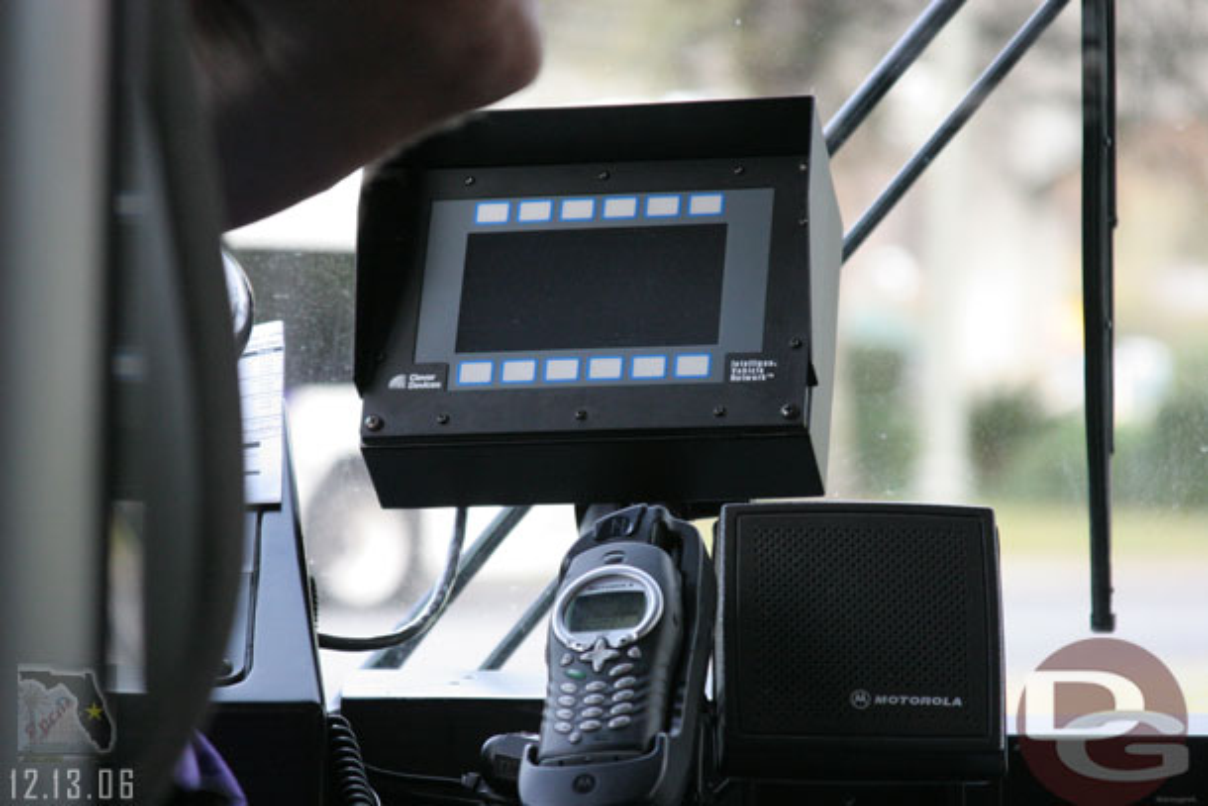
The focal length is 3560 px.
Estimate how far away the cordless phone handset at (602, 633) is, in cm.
164.3
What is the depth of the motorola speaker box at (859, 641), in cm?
172.0
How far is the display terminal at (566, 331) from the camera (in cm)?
182.0
